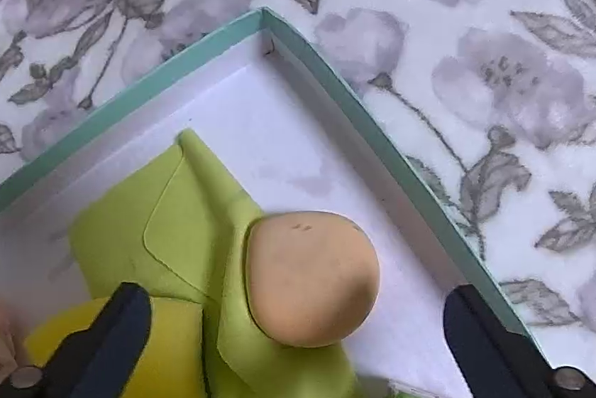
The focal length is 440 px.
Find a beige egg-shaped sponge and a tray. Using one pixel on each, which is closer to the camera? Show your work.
Beige egg-shaped sponge: pixel (311, 265), depth ≈ 14.7 cm
Tray: pixel (287, 127), depth ≈ 19.2 cm
Compare the depths: 14.7 < 19.2
Closer to the camera: beige egg-shaped sponge
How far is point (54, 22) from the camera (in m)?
0.244
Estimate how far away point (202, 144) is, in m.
0.184
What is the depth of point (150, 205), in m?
0.187
